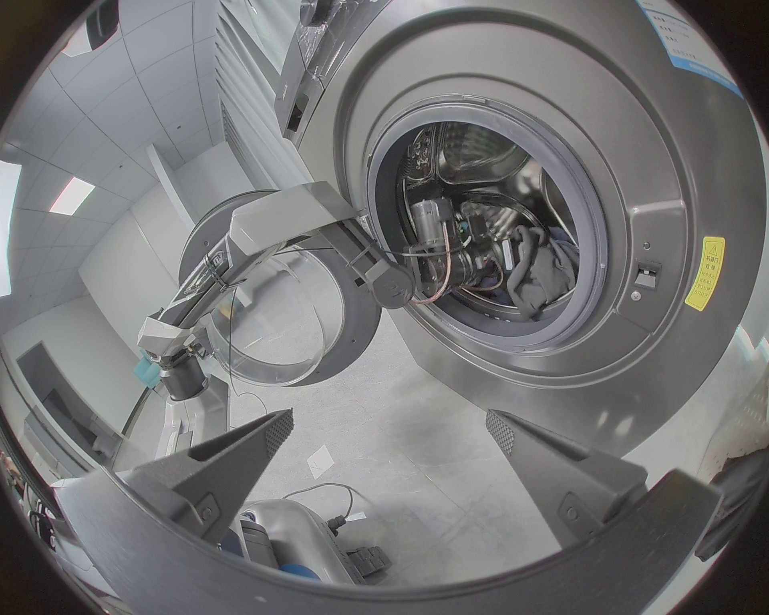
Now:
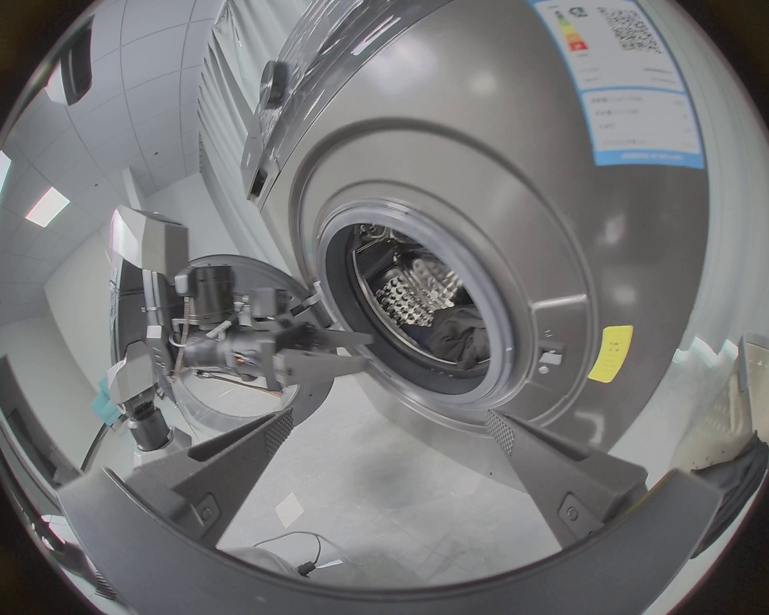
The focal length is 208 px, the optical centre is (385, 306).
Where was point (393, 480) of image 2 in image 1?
[431, 435]
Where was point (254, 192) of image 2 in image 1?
[290, 127]
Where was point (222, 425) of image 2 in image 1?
[257, 372]
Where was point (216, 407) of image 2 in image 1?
[250, 353]
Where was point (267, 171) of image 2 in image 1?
[308, 95]
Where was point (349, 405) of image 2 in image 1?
[388, 358]
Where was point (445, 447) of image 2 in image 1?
[490, 403]
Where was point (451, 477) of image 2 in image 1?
[492, 436]
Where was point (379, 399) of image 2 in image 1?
[421, 352]
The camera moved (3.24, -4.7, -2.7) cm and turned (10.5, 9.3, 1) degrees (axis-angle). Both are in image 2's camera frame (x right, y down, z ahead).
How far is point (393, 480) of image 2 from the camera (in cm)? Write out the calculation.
In image 1: (431, 435)
Lens distortion: too large to triangulate
Depth: about 47.6 cm
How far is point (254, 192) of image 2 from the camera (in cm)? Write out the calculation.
In image 1: (290, 127)
Lens distortion: too large to triangulate
Depth: about 33.9 cm
